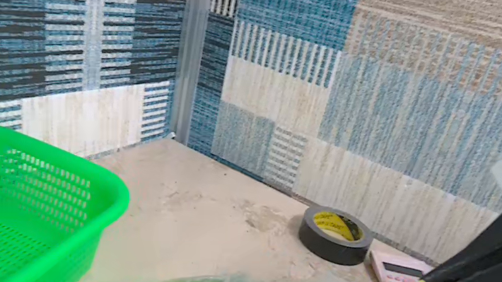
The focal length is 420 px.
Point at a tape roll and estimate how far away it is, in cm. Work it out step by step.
Position in the image: (338, 251)
Edge pixels: (302, 222), (368, 250)
Apparent size = sqrt((368 - 302)**2 + (250 - 222)**2) = 72 px
True size ~ 10.1 cm
Distance = focal length * true size / apparent size = 420 * 10.1 / 72 = 58.9 cm
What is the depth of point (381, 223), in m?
0.728
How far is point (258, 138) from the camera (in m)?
0.821
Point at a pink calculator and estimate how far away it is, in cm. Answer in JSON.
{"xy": [398, 269], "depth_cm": 60.9}
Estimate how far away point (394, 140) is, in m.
0.678
